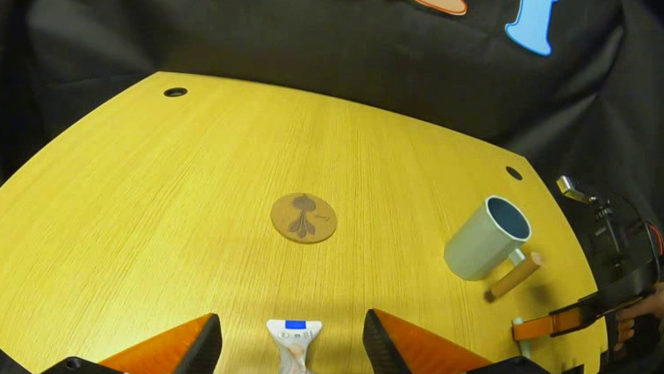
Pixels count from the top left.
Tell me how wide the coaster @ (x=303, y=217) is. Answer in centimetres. 8.8 cm
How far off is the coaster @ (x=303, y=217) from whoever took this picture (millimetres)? 377 mm
